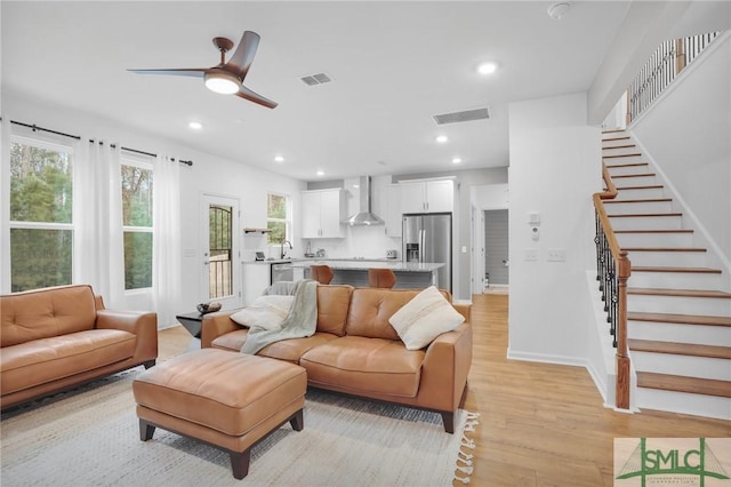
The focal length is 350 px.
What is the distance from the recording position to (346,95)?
355 cm

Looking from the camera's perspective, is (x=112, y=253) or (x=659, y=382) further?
(x=112, y=253)

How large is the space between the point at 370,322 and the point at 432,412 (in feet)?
2.89

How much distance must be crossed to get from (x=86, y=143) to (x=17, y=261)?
4.77 feet

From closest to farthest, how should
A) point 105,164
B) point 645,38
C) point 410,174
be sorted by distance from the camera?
point 645,38 < point 105,164 < point 410,174

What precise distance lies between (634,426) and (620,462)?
0.51 m

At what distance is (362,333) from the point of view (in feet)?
9.71

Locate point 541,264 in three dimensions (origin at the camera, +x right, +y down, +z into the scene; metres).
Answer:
(1.78, 0.21, 3.54)

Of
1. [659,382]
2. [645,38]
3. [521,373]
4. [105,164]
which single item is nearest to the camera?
[645,38]

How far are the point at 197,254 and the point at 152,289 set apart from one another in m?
0.86

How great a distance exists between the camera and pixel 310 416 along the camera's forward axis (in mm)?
2449

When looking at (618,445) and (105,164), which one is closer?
(618,445)

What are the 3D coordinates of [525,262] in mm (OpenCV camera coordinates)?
(1648, 193, 3609)

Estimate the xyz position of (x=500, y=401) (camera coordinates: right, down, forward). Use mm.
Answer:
(1031, 1205, 2678)

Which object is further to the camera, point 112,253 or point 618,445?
point 112,253

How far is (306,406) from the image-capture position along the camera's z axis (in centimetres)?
262

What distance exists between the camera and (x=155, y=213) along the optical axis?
4.81 meters

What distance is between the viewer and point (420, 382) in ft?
7.43

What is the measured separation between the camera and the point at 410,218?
23.1ft

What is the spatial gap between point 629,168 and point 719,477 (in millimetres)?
3975

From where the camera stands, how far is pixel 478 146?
5406 millimetres

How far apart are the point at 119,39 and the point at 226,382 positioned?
2.55 metres

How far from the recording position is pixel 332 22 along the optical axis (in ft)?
7.76
